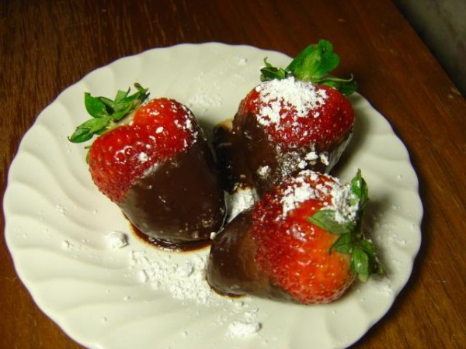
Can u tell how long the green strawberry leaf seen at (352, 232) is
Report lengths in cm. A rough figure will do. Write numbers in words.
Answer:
three centimetres
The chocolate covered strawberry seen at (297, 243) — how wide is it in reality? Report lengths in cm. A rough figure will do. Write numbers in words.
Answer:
four centimetres
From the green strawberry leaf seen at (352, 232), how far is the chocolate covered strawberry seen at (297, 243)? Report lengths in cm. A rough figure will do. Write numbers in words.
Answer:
two centimetres
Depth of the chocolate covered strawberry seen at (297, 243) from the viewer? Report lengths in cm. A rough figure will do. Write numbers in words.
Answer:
twenty-seven centimetres
